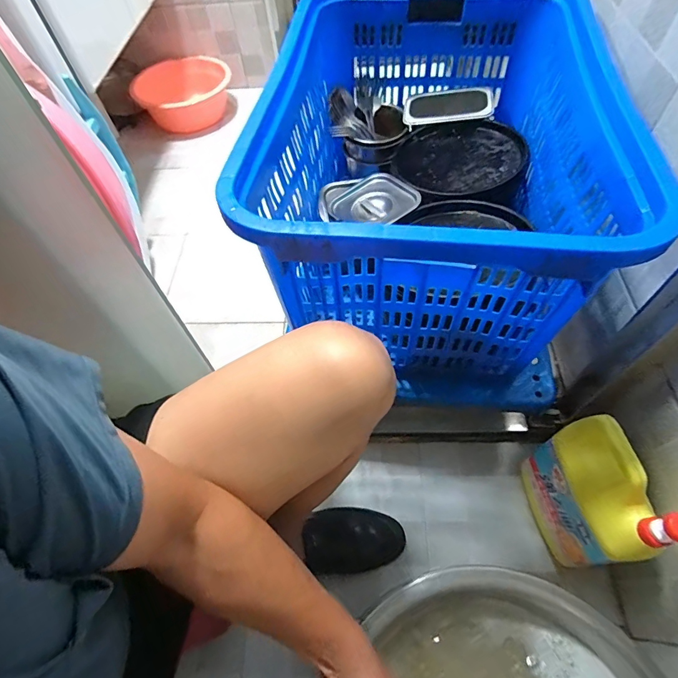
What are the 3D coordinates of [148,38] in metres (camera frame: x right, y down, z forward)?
(-0.622, -0.984, 1.336)

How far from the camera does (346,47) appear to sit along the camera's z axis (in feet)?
2.578

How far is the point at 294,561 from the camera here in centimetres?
38.3

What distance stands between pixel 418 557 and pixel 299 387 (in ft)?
1.562

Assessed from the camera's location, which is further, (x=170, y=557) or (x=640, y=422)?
(x=640, y=422)

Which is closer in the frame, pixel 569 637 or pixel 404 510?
pixel 569 637

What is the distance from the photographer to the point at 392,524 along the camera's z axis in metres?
0.716

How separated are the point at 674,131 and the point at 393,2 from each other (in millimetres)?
522

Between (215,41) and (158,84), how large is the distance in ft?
0.832

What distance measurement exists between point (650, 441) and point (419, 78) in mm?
770

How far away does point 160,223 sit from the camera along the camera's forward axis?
1.161 metres

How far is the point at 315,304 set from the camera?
53.4 centimetres

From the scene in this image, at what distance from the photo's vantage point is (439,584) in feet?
1.799

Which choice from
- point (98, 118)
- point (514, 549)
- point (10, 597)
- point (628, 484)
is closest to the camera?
point (10, 597)

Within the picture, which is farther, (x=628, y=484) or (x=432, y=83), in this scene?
(x=432, y=83)

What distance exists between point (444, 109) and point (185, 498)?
88.0 centimetres

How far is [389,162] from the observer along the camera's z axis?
2.665ft

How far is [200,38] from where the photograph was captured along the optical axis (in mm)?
1365

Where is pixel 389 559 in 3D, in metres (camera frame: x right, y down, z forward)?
(0.085, 0.370, 0.686)

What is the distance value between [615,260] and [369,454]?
1.789 ft

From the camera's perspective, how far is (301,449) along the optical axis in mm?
382

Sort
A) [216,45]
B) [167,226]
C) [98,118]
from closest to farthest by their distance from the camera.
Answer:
[98,118], [167,226], [216,45]

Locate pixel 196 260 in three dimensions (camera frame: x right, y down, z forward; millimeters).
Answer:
(-388, -213, 1111)
